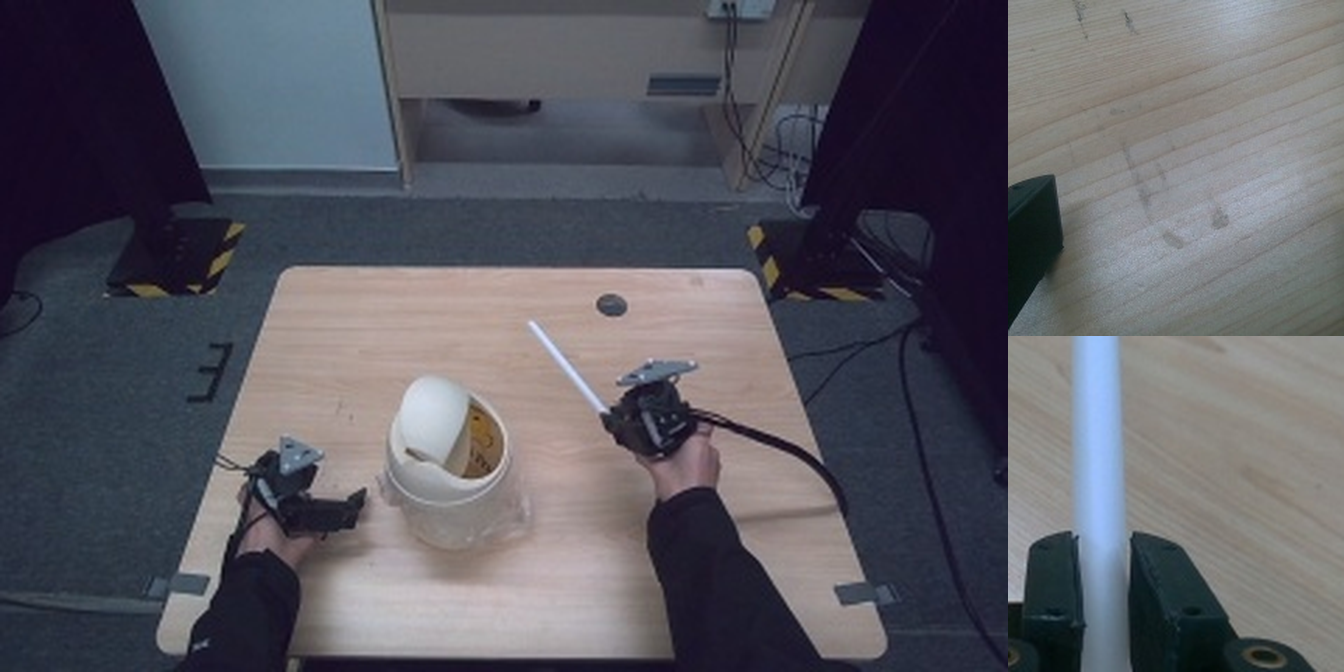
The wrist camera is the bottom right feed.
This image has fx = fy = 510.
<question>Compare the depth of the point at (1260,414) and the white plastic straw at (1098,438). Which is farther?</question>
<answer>The point at (1260,414).</answer>
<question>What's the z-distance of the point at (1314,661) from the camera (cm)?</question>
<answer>~17.9 cm.</answer>
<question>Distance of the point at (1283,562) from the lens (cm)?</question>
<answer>~19.6 cm.</answer>
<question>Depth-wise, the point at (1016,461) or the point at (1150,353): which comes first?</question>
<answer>The point at (1016,461).</answer>
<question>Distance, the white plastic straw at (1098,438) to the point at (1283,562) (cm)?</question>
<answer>~11.6 cm.</answer>
